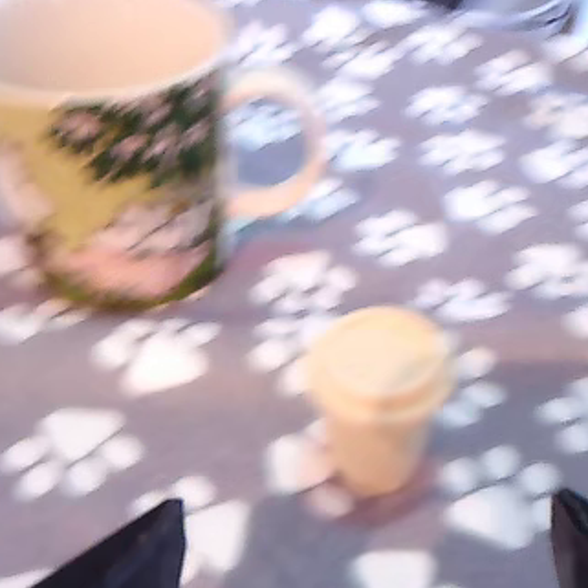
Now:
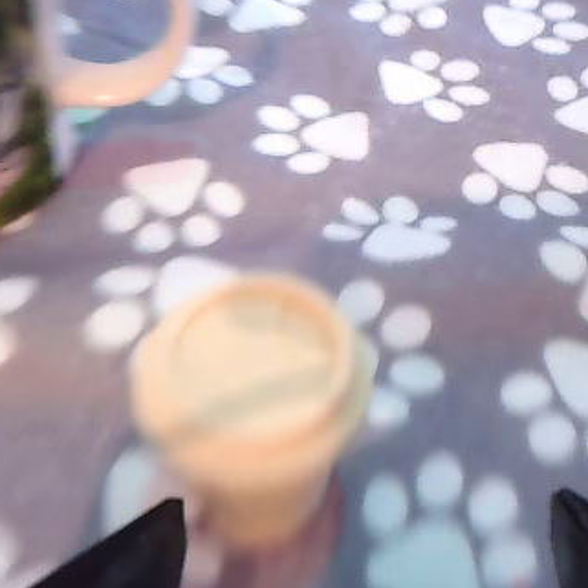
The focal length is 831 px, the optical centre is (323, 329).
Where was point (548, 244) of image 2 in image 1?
[581, 311]
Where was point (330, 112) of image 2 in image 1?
[414, 223]
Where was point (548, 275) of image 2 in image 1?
[580, 332]
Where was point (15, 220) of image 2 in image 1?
[197, 290]
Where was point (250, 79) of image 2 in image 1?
[355, 200]
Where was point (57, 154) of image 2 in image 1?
[225, 247]
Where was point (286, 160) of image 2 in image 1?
[384, 254]
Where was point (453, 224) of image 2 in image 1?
[510, 296]
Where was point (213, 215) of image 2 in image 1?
[335, 288]
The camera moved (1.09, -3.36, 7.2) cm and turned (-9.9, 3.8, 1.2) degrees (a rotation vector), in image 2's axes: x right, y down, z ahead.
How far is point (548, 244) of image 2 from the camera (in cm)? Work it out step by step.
Match in image 1: (581, 311)
Lens distortion: small
With the camera's turn undone = (581, 311) rotated by (9.9, -3.8, -1.2) degrees = (524, 162)
Disparity in y = 162 − 244 = -82 px
Pixels from centre = 162 − 329 = -167 px
Depth = (focal length × move down − pixels from centre × move ahead) / disparity = (831 × (-3.36) − (-167) × 7.2) / (-82) = (-2792.16 − (-1202.4)) / (-82) = -1589.76 / (-82) = 19.4 cm
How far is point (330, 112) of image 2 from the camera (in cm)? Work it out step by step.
Match in image 1: (414, 223)
Lens distortion: small
With the camera's turn undone = (414, 223) rotated by (9.9, -3.8, -1.2) degrees = (357, 72)
Disparity in y = 72 − 112 = -40 px
Pixels from centre = 72 − 329 = -257 px
Depth = (focal length × move down − pixels from centre × move ahead) / disparity = (831 × (-3.36) − (-257) × 7.2) / (-40) = (-2792.16 − (-1850.4)) / (-40) = -941.76 / (-40) = 23.5 cm
